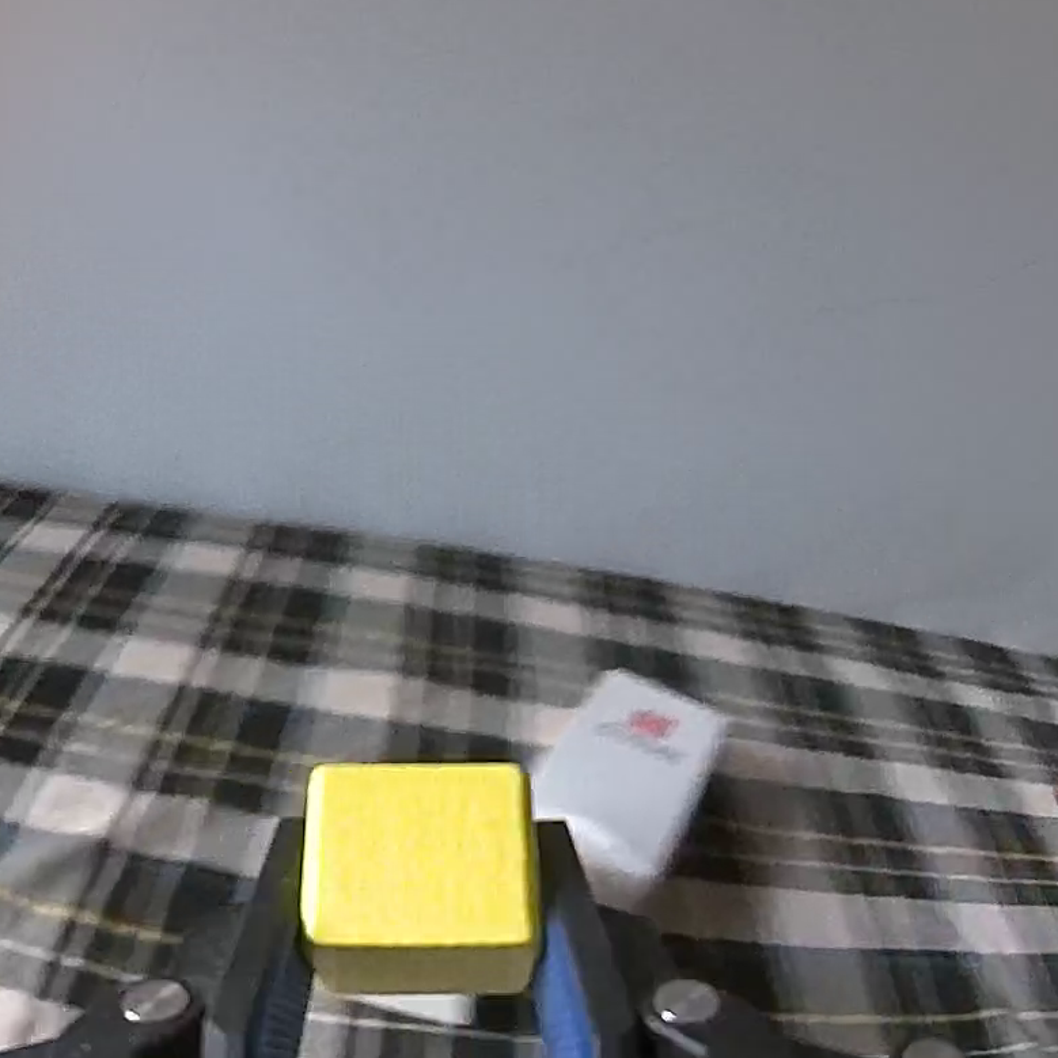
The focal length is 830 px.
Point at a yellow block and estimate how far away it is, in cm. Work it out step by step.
Location: (417, 857)
Endpoints: (302, 878), (535, 878)
Size in pixels = 535 − 302 = 233 px
Actual size ≈ 2.8 cm
Distance from the camera = focal length × actual size ÷ size in pixels = 830 × 2.8 ÷ 233 = 10.0 cm
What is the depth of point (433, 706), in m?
0.267
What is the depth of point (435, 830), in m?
0.100
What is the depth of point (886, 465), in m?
0.334
